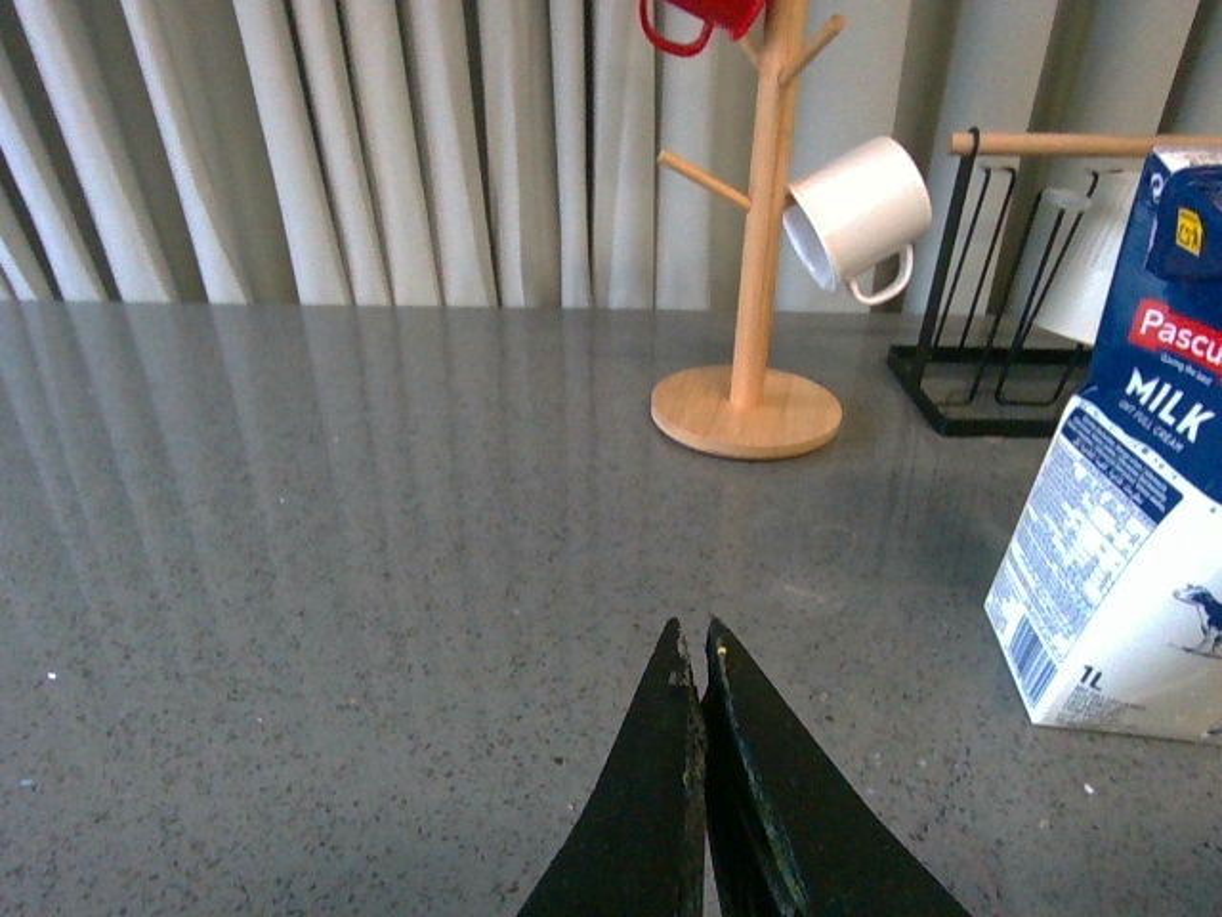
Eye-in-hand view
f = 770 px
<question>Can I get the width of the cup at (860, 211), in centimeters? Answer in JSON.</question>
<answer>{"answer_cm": 8}</answer>
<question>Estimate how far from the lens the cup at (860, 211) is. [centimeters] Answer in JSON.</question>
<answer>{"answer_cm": 43}</answer>
